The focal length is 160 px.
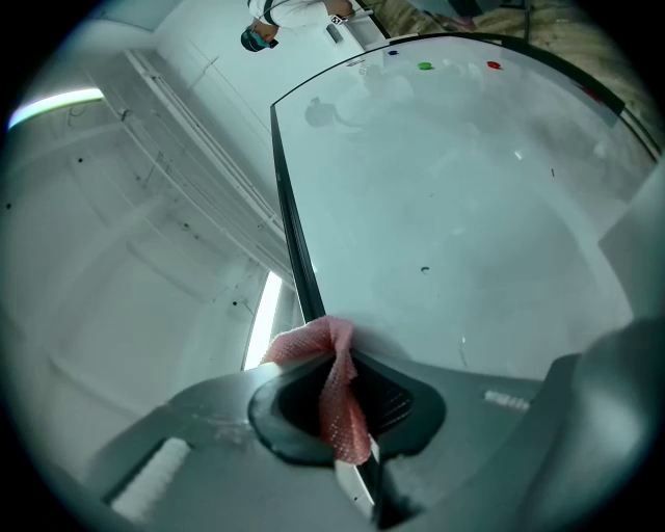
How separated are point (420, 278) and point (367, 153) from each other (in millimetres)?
125

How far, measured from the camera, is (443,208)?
0.10m

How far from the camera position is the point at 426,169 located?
110mm

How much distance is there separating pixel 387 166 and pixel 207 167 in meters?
2.51

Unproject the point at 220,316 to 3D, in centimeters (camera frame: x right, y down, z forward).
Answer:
(-142.9, 58.6, 164.5)

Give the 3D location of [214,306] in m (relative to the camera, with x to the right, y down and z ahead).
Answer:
(-1.505, 0.457, 1.632)

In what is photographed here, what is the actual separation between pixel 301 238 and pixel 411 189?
0.10 meters

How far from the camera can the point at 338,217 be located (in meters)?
0.12

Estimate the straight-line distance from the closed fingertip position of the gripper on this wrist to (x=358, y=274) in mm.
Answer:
50

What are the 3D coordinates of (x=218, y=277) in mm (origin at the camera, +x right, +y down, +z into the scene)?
(-1596, 120, 1841)

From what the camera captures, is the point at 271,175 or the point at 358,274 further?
the point at 271,175

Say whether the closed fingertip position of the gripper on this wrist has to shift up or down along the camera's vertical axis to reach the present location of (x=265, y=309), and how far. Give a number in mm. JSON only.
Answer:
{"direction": "down", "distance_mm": 318}

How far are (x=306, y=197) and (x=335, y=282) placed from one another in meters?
0.08

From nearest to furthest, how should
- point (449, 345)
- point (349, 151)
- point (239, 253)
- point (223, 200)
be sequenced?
1. point (449, 345)
2. point (349, 151)
3. point (223, 200)
4. point (239, 253)

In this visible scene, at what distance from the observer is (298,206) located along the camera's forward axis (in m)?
0.14

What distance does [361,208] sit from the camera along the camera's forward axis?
0.12 meters

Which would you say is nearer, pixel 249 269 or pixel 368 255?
pixel 368 255

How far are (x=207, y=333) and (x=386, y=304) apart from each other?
2.10 metres

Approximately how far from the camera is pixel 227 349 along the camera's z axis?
1.53 m

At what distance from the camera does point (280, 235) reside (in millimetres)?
2031

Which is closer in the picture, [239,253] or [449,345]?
[449,345]

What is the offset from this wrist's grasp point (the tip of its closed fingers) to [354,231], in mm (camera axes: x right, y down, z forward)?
(6, -83, 8)

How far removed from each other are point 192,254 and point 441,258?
2.47 m

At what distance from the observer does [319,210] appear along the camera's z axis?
130 millimetres

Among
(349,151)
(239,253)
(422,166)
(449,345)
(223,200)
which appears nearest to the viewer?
(449,345)

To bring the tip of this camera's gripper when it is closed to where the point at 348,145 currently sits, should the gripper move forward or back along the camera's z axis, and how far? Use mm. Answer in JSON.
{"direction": "forward", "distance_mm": 27}

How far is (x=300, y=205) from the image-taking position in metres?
0.14
